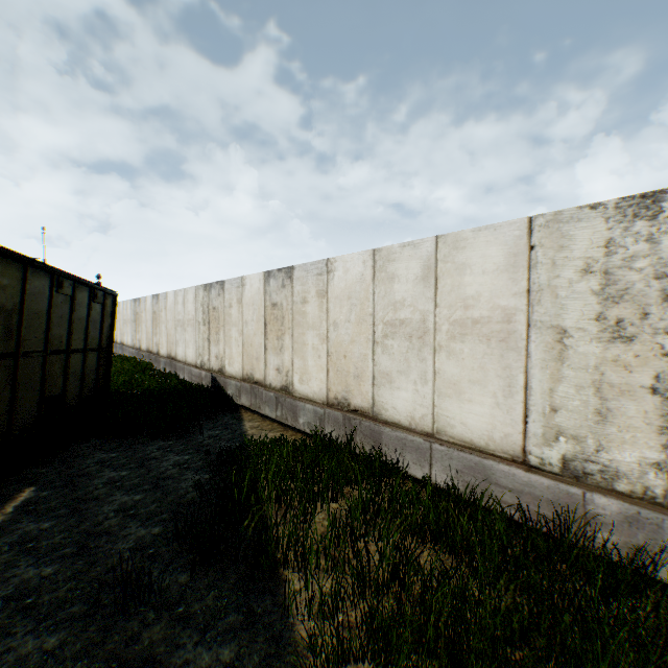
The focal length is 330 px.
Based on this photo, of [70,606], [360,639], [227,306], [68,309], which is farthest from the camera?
[227,306]

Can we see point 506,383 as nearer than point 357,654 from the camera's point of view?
No

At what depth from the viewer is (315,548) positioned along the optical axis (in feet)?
12.4

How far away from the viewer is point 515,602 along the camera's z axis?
2.78 meters

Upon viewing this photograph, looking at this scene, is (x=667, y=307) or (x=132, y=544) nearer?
(x=667, y=307)

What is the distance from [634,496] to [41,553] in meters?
6.21

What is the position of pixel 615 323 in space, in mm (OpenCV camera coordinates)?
(2821, -110, 3350)

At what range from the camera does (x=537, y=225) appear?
3852 mm

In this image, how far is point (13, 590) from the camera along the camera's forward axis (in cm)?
317

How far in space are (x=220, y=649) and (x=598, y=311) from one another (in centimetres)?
459

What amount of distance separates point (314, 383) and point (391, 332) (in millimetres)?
2320

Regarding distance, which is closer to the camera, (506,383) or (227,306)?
(506,383)

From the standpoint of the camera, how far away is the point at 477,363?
4.41 metres

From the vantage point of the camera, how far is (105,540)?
389cm

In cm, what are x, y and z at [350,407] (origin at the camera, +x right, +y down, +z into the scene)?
(30, 137, 623)

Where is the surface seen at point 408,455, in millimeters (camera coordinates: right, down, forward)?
(1166, 1900, 5219)

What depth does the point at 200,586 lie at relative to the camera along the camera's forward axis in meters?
3.23

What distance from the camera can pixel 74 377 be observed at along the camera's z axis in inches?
304

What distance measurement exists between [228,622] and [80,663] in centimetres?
105

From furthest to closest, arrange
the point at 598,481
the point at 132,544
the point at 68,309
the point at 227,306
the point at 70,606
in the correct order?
the point at 227,306 → the point at 68,309 → the point at 132,544 → the point at 598,481 → the point at 70,606

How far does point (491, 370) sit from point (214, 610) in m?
3.89

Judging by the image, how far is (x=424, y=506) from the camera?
4.02 meters

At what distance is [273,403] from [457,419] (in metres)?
4.79
